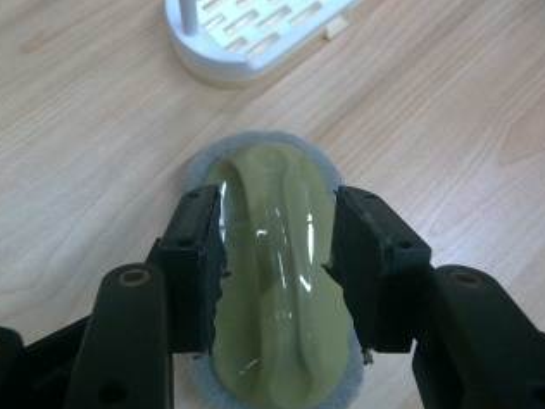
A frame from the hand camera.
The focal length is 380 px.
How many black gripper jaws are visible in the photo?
Two black gripper jaws are visible.
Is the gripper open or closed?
The gripper is partly open, with an object situated in the gap.
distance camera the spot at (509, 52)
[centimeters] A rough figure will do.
23cm
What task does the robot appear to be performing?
The robot appears to be handling an olive-green scrubber, either grasping it or setting it down on the wooden surface.
